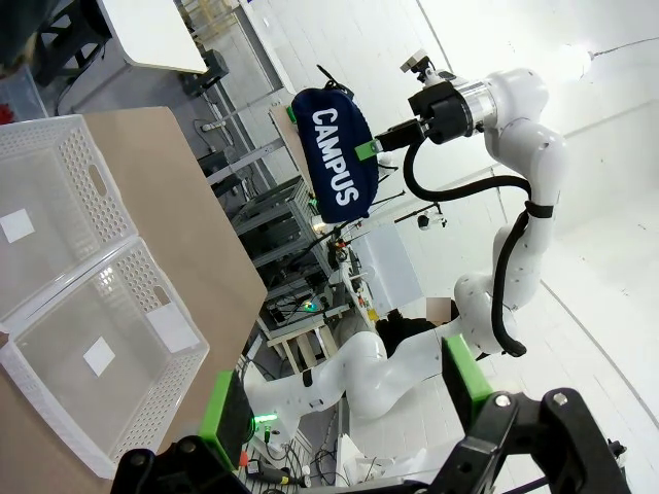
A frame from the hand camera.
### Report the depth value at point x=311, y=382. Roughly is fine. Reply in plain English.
The camera is 88 cm from point x=311, y=382.

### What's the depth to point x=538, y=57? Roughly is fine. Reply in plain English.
Roughly 284 cm from the viewpoint.

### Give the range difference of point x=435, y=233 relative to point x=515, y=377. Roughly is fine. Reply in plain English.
About 165 cm.

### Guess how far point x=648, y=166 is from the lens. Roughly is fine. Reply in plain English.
I'd say 300 cm.

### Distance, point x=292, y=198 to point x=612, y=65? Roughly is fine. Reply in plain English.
Around 355 cm, point to point.

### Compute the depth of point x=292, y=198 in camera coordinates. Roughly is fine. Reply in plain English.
239 cm from the camera.

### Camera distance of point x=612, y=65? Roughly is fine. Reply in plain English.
Point x=612, y=65 sits about 270 cm away.

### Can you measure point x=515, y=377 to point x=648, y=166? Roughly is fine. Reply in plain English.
That's roughly 310 cm.

